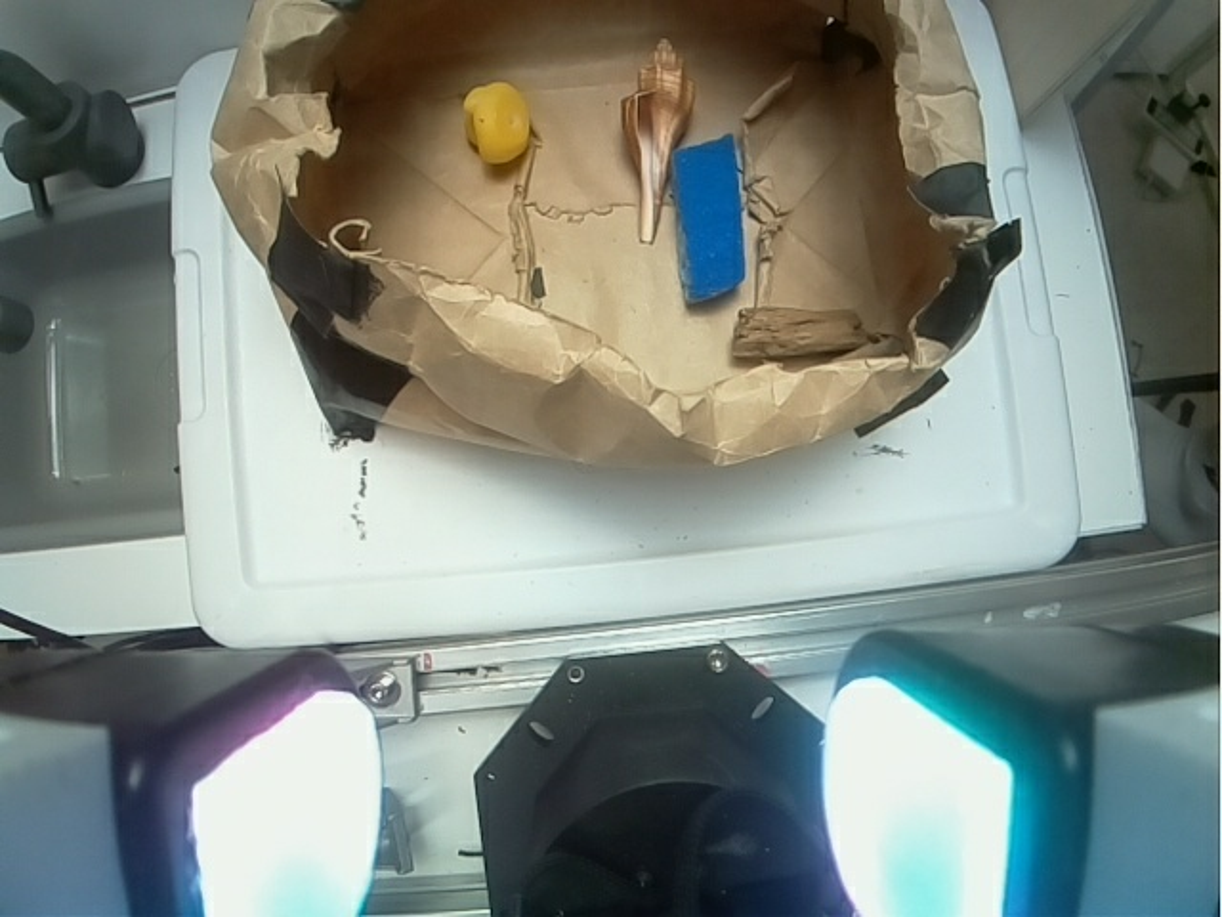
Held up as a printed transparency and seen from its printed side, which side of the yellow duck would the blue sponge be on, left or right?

right

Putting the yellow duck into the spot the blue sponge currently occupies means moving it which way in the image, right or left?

right

